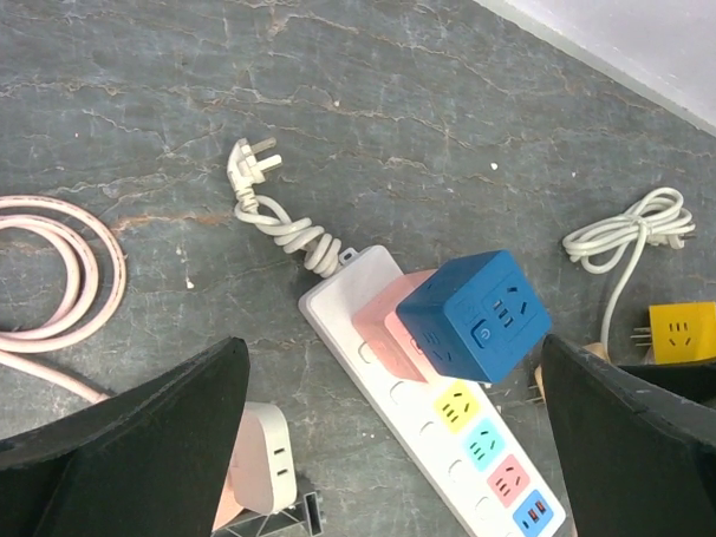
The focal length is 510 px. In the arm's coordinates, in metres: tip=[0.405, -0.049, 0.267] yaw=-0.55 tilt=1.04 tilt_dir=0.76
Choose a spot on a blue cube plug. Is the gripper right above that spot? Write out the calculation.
Blue cube plug: at (473, 315)
Where the gripper would land: (255, 343)
Gap right in the picture ≈ 0.096 m
Gap up in the picture ≈ 0.015 m
Picture right, in the arm's axes = (cos(yaw), sin(yaw)) = (cos(-0.55), sin(-0.55)) = (0.853, -0.523)
Picture up, in the arm's axes = (-sin(yaw), cos(yaw)) = (0.523, 0.853)
Move = gap right · picture right + gap up · picture up = 0.096 · (0.853, -0.523) + 0.015 · (0.523, 0.853) = (0.090, -0.037) m
New position = tip + move = (0.405, -0.049) + (0.090, -0.037) = (0.495, -0.086) m
Distance to move = √(0.090² + (-0.037)²) = 0.097 m
Lined up (within 0.02 m)? 0.097 ≥ 0.02, so no
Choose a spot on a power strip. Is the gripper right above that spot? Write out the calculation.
Power strip: at (441, 418)
Where the gripper would land: (255, 343)
Gap right in the picture ≈ 0.141 m
Gap up in the picture ≈ -0.060 m
Picture right, in the arm's axes = (cos(yaw), sin(yaw)) = (cos(-0.55), sin(-0.55)) = (0.853, -0.523)
Picture up, in the arm's axes = (-sin(yaw), cos(yaw)) = (0.523, 0.853)
Move = gap right · picture right + gap up · picture up = 0.141 · (0.853, -0.523) + (-0.060) · (0.523, 0.853) = (0.089, -0.125) m
New position = tip + move = (0.405, -0.049) + (0.089, -0.125) = (0.494, -0.174) m
Distance to move = √(0.089² + (-0.125)²) = 0.153 m
Lined up (within 0.02 m)? 0.153 ≥ 0.02, so no
